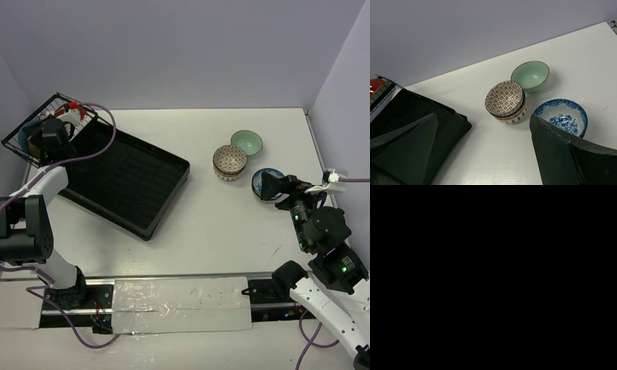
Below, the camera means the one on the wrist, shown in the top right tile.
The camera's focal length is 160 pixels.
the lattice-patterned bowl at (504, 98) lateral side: right
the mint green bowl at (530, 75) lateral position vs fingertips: right 0.143 meters
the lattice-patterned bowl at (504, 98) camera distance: 0.472 meters
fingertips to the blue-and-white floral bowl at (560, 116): 0.315 meters
